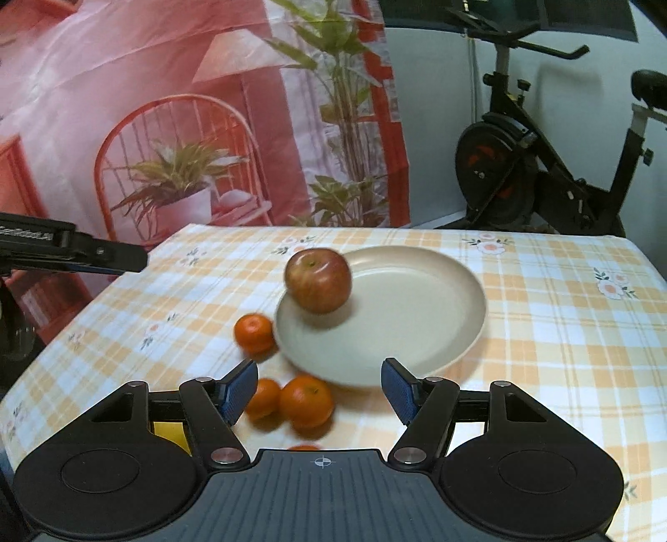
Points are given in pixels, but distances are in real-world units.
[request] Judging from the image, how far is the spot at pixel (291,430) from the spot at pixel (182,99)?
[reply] 706 millimeters
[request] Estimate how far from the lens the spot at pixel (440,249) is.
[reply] 381 millimeters
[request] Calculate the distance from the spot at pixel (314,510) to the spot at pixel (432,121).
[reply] 1534 millimeters
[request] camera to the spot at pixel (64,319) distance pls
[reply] 595 millimeters
